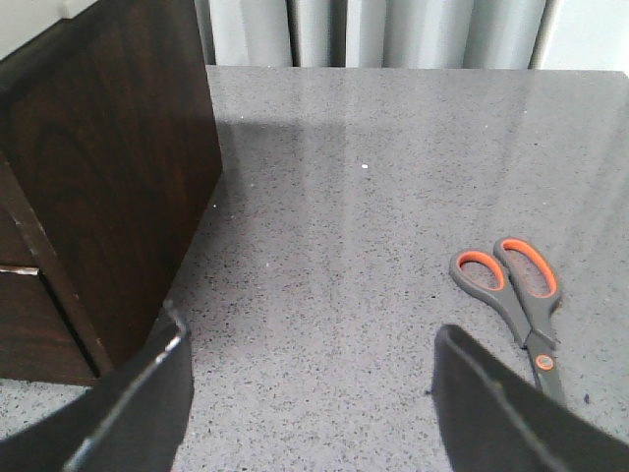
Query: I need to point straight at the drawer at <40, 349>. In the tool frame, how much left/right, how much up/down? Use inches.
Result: Go 6.4 in to the left and 3.9 in down.
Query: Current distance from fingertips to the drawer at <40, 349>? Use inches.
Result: approx 9.5 in
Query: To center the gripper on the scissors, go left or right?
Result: Easy: right.
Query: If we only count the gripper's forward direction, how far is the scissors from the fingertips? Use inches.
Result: 8.1 in along the approach axis.
